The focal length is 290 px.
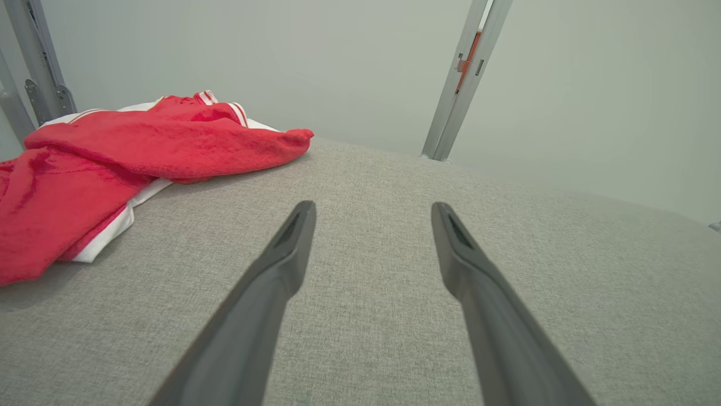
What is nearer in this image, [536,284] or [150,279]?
[150,279]

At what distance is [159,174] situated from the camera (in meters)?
0.26

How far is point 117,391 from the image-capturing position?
15.6 centimetres

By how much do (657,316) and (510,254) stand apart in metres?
0.15

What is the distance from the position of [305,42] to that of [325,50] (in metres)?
0.05

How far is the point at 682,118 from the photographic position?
2.205ft

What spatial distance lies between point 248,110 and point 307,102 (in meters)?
0.16

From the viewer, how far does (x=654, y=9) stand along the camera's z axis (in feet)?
1.79

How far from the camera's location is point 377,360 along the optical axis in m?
0.19

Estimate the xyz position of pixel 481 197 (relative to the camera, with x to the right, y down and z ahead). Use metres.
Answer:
(0.161, -0.008, 0.380)

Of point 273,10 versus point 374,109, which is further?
point 374,109

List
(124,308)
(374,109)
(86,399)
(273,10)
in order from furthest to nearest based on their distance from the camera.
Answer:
(374,109), (273,10), (124,308), (86,399)

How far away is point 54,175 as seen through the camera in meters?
0.22

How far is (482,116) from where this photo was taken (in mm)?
709

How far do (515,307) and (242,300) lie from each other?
63 millimetres

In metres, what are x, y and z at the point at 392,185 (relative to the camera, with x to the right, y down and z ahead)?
(0.041, -0.022, 0.357)

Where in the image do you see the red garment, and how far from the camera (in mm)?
(108, 170), 245 mm

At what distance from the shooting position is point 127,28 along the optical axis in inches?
24.83
